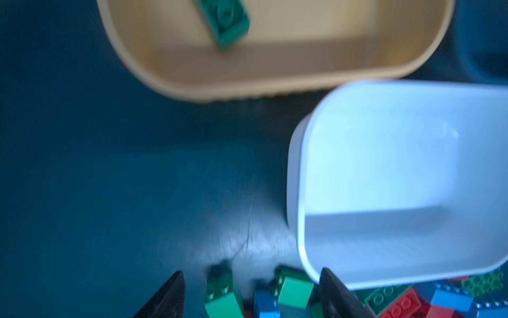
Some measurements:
Would pushing the green lego at (293, 287) toward the green brick at (378, 298) send it rightward in this image?
a. yes
b. no
-> a
Working left-to-right across the frame, which of the green brick at (378, 298) and the green lego at (293, 287) gets handled last, the green brick at (378, 298) or the green lego at (293, 287)?
a. the green brick
b. the green lego
-> a
